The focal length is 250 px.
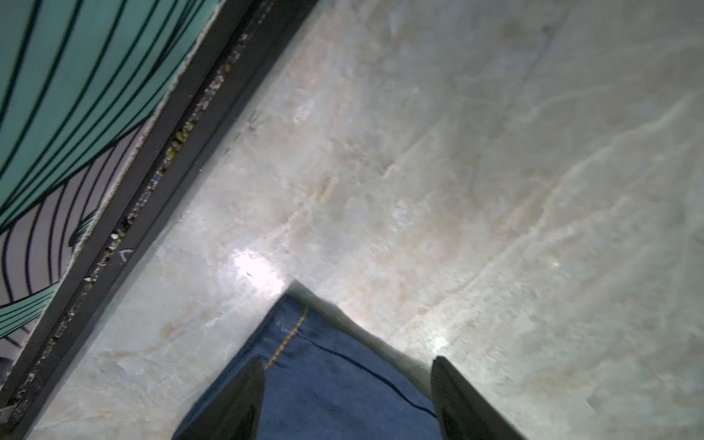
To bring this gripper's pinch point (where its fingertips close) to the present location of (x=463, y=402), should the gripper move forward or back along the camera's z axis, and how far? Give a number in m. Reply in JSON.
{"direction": "back", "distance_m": 0.025}

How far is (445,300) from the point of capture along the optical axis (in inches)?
5.22

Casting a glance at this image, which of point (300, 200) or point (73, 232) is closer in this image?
point (300, 200)

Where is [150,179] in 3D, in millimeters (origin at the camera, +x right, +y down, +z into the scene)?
(-132, -28, 165)

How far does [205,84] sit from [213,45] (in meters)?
0.021

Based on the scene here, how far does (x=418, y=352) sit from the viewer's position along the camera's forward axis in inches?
5.75

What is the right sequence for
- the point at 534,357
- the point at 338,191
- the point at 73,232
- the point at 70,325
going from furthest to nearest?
the point at 70,325 → the point at 73,232 → the point at 534,357 → the point at 338,191

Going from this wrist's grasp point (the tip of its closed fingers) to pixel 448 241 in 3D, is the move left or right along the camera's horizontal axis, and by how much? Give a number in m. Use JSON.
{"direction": "right", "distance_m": 0.049}

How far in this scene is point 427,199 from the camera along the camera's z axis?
0.113 m

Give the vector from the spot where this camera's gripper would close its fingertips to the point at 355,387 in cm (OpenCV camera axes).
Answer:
(0.5, 4.5, 5.9)

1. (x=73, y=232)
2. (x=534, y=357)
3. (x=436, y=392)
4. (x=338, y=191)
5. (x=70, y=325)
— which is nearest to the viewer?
(x=436, y=392)

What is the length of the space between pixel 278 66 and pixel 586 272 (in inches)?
6.70

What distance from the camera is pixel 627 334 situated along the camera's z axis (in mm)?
136

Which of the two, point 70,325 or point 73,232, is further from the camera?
point 70,325

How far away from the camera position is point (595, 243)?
4.63 inches

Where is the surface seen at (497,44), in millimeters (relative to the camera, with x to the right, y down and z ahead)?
(56, -63, 91)

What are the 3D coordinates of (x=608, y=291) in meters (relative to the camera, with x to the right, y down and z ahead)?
(0.135, 0.032, 0.127)

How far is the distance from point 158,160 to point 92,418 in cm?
18.6

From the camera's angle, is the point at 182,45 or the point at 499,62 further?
the point at 182,45

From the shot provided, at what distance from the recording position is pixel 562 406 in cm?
15.8

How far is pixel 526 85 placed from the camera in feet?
0.314

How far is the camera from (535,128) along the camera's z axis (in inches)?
3.97

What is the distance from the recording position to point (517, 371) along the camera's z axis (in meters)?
0.149

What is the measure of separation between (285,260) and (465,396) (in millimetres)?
92

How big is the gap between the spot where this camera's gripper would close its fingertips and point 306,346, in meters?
0.051

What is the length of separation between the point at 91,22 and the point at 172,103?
0.190ft

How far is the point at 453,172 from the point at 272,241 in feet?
0.296
